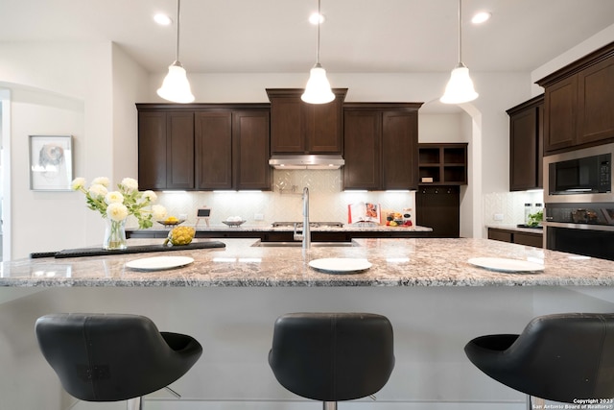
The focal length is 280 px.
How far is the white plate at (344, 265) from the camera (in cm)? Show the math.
Edge pixels: (308, 264), (372, 265)
Physical size ≈ 27.1 cm
Apparent size = √((372 - 308)² + (265 - 264)²) = 64 px
Depth = focal length × physical size / apparent size = 280 × 27.1 / 64 = 118.6 cm
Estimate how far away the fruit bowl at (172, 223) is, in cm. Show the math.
Edge pixels: (156, 221), (185, 221)
Physical size ≈ 26.0 cm
Apparent size = 185 - 156 = 29 px
Depth = focal length × physical size / apparent size = 280 × 26.0 / 29 = 251.0 cm
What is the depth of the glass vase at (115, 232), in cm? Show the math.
Edge pixels: (109, 218), (109, 250)
Physical size ≈ 18.1 cm
Apparent size = 250 - 218 = 32 px
Depth = focal length × physical size / apparent size = 280 × 18.1 / 32 = 158.4 cm
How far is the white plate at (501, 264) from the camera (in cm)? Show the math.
Edge pixels: (467, 261), (544, 268)
Physical size ≈ 32.4 cm
Apparent size = √((544 - 467)² + (268 - 261)²) = 77 px
Depth = focal length × physical size / apparent size = 280 × 32.4 / 77 = 117.8 cm
